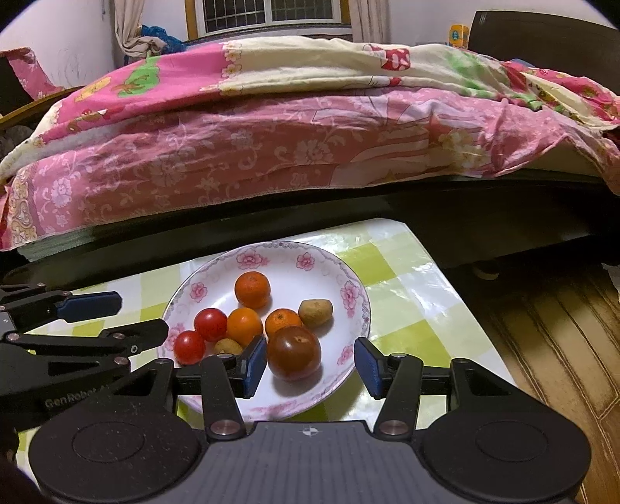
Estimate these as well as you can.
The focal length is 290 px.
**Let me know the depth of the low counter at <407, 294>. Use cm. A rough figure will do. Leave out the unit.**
27

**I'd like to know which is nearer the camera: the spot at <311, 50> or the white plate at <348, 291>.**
white plate at <348, 291>

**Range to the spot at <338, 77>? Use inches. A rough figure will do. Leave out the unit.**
11

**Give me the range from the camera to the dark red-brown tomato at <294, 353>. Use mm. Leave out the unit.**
191

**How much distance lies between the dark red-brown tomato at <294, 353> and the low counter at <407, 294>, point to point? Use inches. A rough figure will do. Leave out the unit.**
5

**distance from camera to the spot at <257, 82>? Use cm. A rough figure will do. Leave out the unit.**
27

